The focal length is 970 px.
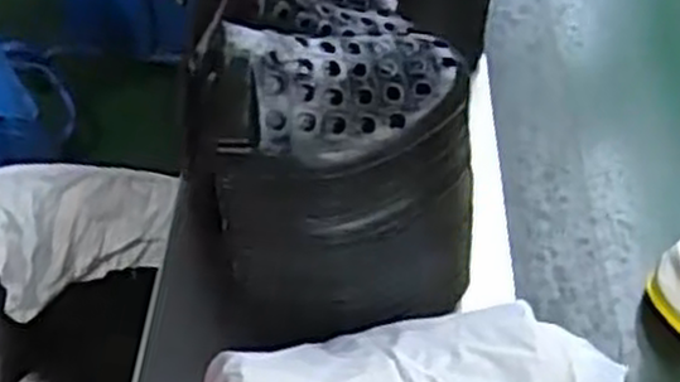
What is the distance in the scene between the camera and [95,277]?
1.052m

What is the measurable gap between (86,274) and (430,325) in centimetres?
57.7

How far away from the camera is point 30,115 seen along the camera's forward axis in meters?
1.512

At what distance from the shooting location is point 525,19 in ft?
2.920

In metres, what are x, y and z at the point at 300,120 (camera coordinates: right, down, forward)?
(-0.021, -0.038, 0.510)

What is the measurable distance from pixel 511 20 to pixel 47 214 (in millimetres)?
522

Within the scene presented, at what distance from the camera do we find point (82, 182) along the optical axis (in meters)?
1.061

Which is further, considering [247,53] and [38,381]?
[38,381]

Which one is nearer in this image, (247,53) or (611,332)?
(247,53)

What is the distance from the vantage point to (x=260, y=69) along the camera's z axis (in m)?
0.508

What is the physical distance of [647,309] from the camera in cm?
66.8

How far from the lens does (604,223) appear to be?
0.725 meters

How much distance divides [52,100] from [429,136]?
1.286 meters

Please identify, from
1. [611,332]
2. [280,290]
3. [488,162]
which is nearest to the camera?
[280,290]

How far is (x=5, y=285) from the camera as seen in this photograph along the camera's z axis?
3.163 feet

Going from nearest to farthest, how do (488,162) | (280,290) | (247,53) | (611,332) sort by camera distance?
(247,53) → (280,290) → (611,332) → (488,162)

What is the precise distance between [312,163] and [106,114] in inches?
48.70

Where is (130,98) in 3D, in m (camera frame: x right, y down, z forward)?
(-0.364, -0.162, 1.689)

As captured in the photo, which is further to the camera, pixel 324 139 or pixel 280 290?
pixel 280 290

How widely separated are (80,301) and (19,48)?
80.2 centimetres

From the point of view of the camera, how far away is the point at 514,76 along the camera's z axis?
0.847 m

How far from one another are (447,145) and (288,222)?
9.8 centimetres

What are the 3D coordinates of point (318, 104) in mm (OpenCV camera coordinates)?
(-11, -46, 512)
